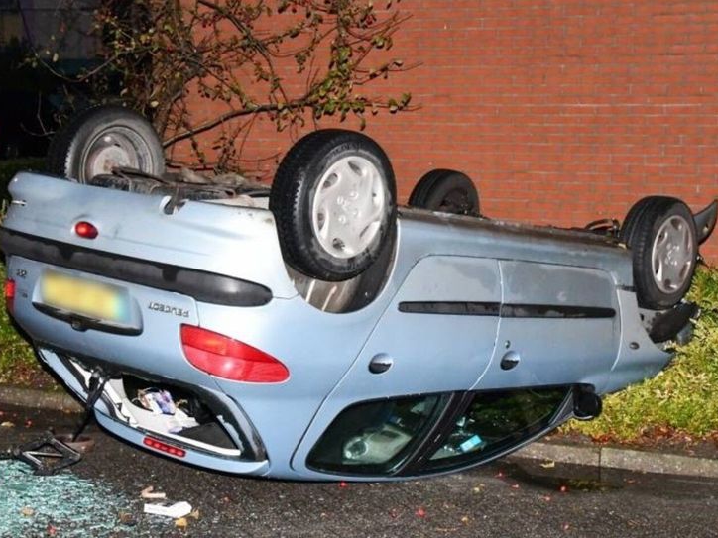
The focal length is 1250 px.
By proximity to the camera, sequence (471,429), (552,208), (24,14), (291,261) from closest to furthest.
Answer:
(291,261)
(471,429)
(552,208)
(24,14)

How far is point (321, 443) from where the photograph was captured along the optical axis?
5.44m

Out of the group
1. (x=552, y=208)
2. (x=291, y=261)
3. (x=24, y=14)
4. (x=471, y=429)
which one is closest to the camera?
(x=291, y=261)

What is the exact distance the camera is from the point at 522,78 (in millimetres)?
10514

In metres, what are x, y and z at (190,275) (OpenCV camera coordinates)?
(-0.65, 0.03, 4.87)

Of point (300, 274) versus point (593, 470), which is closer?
point (300, 274)

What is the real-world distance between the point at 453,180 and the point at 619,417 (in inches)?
71.1

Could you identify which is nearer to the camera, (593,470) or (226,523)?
(226,523)

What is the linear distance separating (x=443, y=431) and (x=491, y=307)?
0.62 m

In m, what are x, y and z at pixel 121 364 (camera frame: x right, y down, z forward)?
(-1.00, 0.40, 5.27)

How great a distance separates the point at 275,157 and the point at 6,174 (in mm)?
4617

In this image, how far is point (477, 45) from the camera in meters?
10.6

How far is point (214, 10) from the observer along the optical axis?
37.5ft

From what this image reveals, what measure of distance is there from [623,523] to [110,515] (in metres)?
2.29

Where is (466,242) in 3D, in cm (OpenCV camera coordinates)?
(48, -12, 560)

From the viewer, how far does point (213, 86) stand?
38.0 feet

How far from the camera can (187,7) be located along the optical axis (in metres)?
11.4

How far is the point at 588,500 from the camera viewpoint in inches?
236

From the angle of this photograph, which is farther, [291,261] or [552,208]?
[552,208]

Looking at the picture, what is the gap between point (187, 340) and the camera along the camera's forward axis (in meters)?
4.92

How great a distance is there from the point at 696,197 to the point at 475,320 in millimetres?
4953

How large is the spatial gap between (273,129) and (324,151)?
6.61 metres

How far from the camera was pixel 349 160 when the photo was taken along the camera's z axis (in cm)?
510
